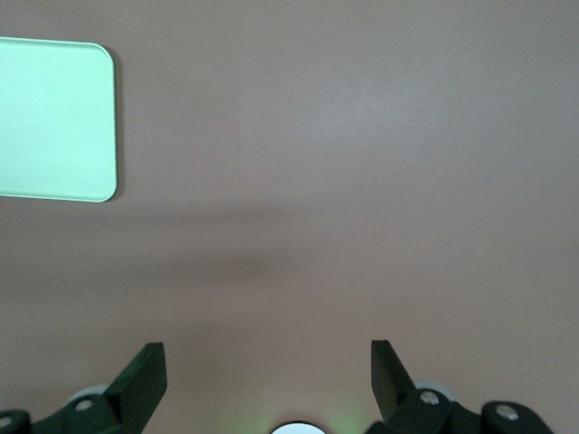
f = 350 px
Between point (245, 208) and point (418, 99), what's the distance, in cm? Approx. 34.7 cm
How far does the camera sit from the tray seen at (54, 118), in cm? Approx. 60.3 cm
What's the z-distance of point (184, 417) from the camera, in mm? Approx. 711 mm
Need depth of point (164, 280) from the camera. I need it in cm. Approx. 65.7 cm
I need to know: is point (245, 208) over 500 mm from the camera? Yes
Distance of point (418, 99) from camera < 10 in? No
